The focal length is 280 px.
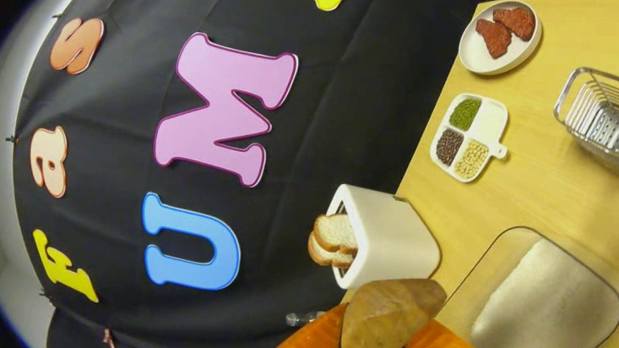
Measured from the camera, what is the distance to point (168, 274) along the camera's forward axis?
695 millimetres

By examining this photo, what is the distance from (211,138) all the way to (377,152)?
422 millimetres

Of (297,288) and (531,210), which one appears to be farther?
(297,288)

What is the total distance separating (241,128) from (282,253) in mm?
393

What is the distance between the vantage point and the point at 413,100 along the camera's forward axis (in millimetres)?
648

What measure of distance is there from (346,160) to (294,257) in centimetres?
33.8

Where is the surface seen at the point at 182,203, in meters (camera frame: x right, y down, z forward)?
(-0.341, 0.081, 0.656)

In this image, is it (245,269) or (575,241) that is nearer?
(575,241)

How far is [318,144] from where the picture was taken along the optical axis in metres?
0.659

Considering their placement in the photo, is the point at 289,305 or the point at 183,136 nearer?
the point at 183,136

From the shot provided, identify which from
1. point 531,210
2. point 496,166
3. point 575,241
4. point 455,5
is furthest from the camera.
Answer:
point 455,5

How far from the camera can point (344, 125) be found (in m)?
0.652

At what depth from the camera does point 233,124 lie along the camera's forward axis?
62.4cm

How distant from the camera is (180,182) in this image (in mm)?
642

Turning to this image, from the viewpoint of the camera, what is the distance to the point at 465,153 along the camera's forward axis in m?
0.410

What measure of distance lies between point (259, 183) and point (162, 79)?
0.405 metres

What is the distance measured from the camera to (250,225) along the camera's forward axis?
0.694 meters

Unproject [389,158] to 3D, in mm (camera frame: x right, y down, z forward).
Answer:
(209, -48, 684)

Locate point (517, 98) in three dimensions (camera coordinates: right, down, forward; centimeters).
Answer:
(32.2, -14.6, 32.2)

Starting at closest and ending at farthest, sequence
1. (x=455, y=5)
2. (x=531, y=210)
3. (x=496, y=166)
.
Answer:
(x=531, y=210), (x=496, y=166), (x=455, y=5)

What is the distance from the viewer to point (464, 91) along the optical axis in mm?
459

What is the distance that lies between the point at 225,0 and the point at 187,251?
2.517 ft

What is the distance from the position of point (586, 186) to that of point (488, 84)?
11.48 inches
